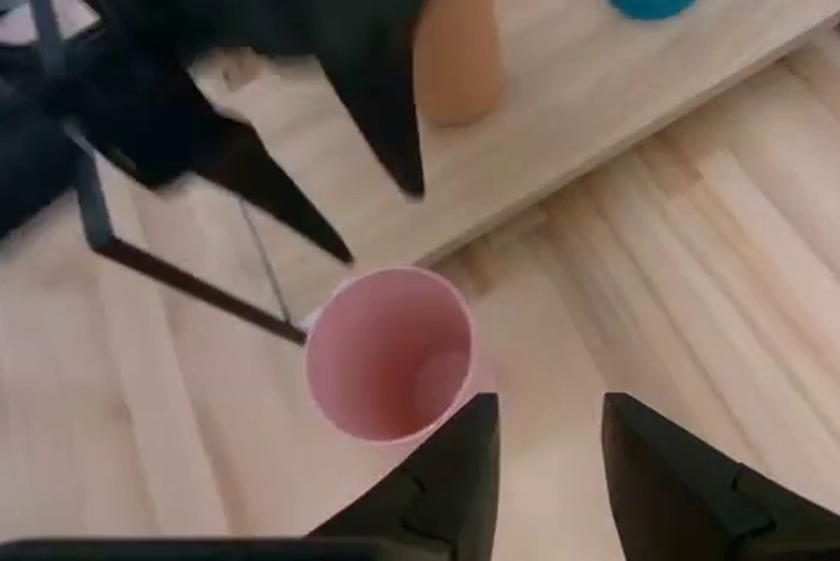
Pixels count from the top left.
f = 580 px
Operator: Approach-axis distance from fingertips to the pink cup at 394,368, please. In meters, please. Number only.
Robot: 0.215
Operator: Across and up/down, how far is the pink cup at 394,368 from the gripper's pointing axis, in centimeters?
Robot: left by 7.7, down by 9.3
